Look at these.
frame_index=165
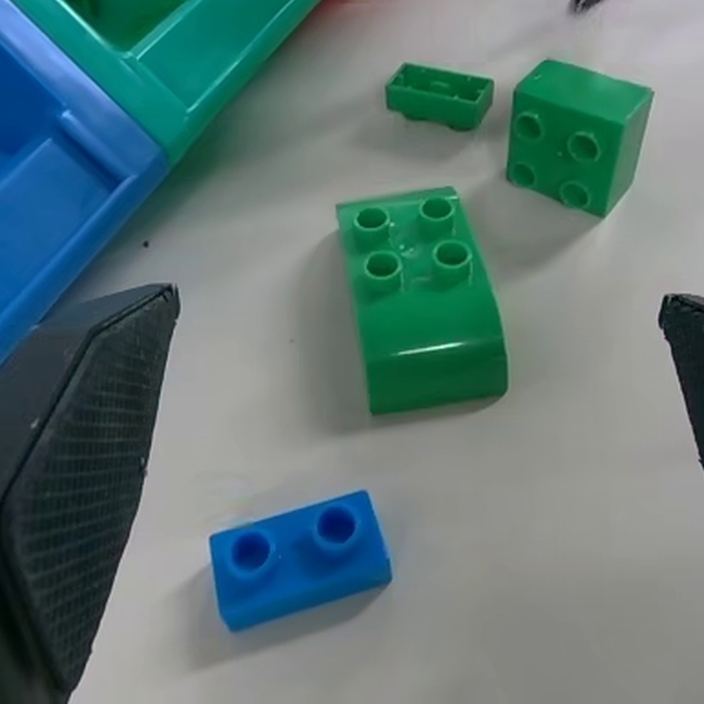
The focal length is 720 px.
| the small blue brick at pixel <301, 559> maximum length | 3.1 centimetres. |
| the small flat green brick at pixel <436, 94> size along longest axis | 3.5 centimetres. |
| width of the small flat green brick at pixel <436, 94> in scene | 1.8 centimetres. |
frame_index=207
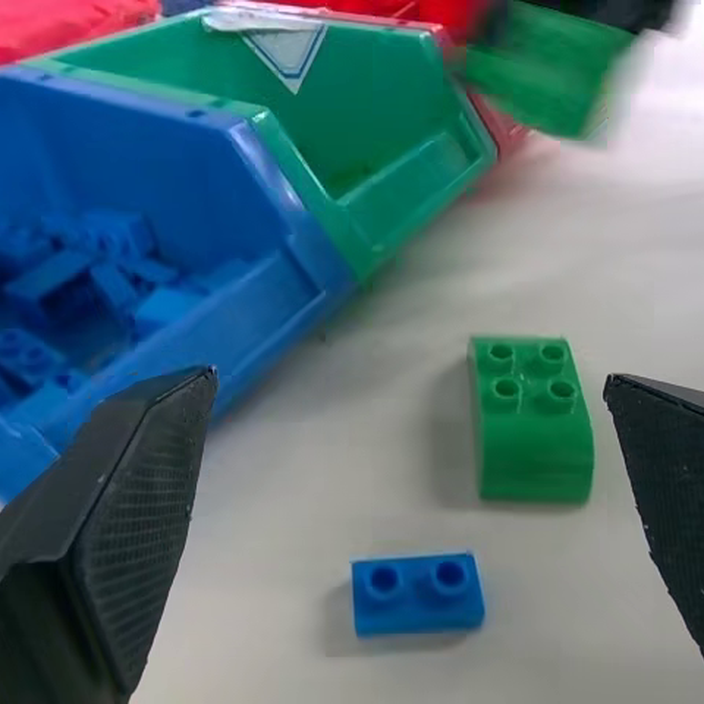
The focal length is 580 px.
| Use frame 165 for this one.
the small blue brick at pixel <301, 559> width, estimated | 1.8 centimetres. |
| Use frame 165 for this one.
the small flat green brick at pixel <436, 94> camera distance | 23.4 centimetres. |
